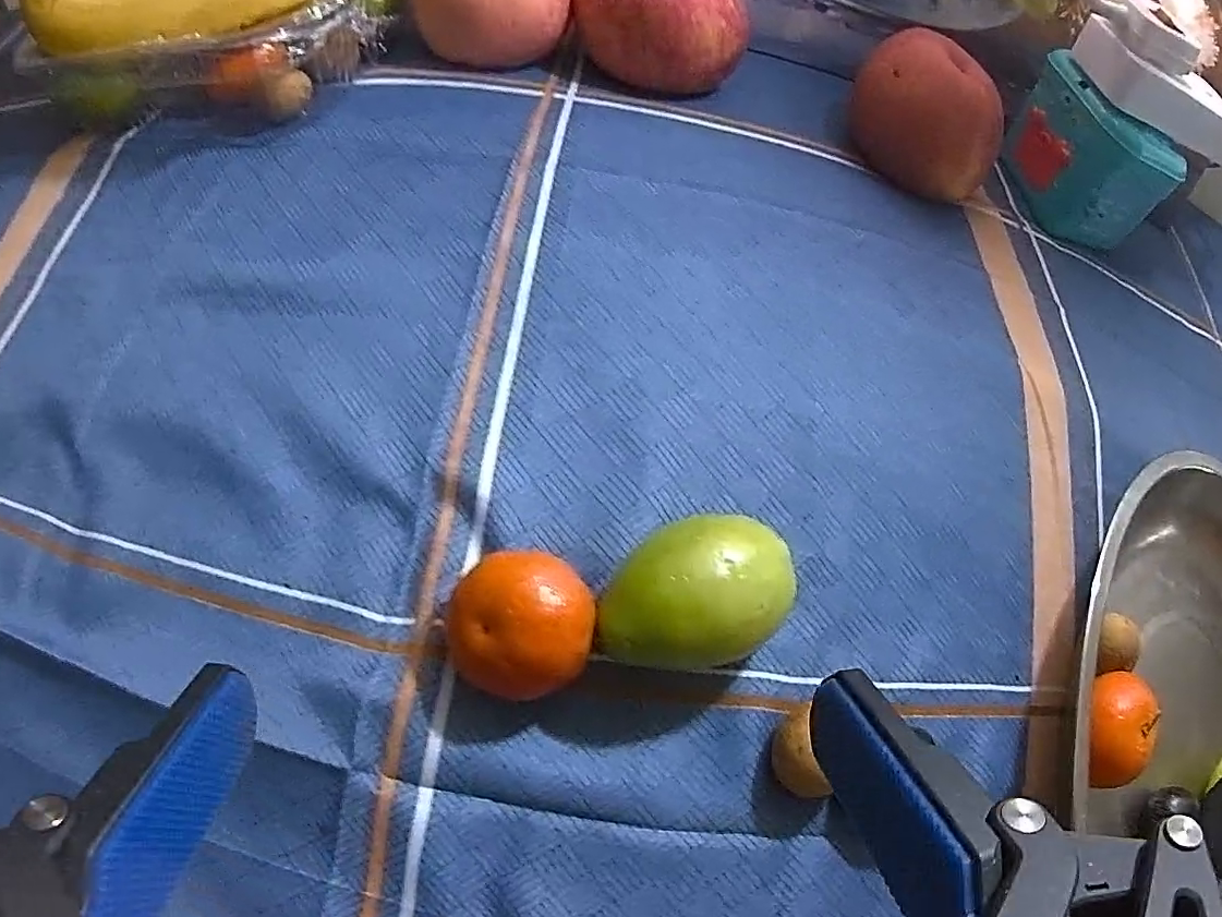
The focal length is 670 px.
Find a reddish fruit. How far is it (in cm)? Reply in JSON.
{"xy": [927, 113], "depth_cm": 21.3}
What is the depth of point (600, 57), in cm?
25.5
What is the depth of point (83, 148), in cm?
24.4
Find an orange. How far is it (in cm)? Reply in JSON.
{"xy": [522, 626], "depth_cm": 14.7}
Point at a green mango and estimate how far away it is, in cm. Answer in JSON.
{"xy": [698, 607], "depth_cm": 14.4}
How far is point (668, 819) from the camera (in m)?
0.15
